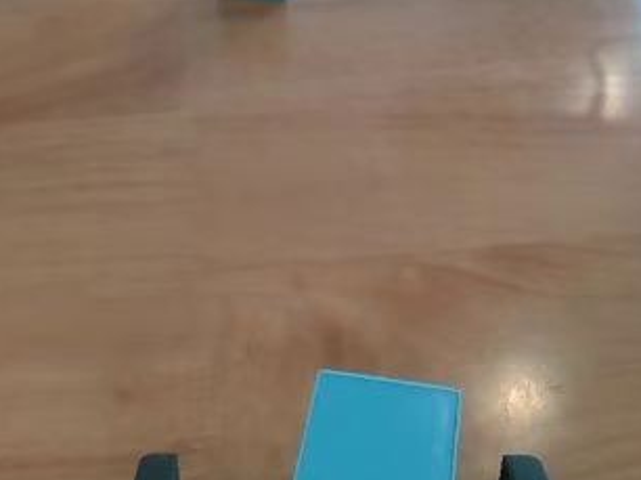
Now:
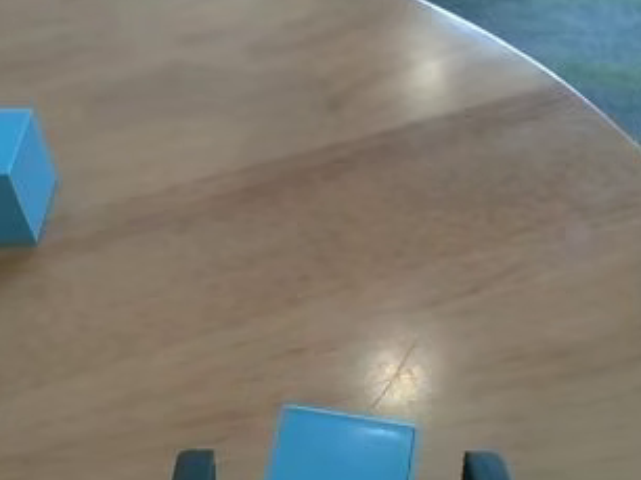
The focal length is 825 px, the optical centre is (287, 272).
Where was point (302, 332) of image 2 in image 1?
[488, 77]
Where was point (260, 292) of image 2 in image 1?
[458, 51]
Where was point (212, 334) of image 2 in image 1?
[417, 69]
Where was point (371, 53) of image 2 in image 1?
out of view
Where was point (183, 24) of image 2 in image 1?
out of view
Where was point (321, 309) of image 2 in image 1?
[506, 67]
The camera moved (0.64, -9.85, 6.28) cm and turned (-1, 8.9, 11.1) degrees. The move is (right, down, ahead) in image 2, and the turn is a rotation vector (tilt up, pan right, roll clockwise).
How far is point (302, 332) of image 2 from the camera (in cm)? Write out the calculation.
In image 1: (488, 77)
Lens distortion: small
Corrected for the turn = (488, 77) rotated by (1, -8.9, -11.1) degrees = (316, 44)
Shift in y = 44 − 332 = -288 px
Pixels from centre = 44 − 272 = -228 px
Depth = (focal length × move down − pixels from centre × move ahead) / shift = (825 × (-9.85) − (-228) × 6.28) / (-288) = (-8126.25 − (-1431.84)) / (-288) = -6694.41 / (-288) = 23.2 cm
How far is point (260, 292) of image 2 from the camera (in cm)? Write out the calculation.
In image 1: (458, 51)
Lens distortion: small
Corrected for the turn = (458, 51) rotated by (1, -8.9, -11.1) degrees = (283, 23)
Shift in y = 23 − 292 = -269 px
Pixels from centre = 23 − 272 = -249 px
Depth = (focal length × move down − pixels from centre × move ahead) / shift = (825 × (-9.85) − (-249) × 6.28) / (-269) = (-8126.25 − (-1563.72)) / (-269) = -6562.53 / (-269) = 24.4 cm
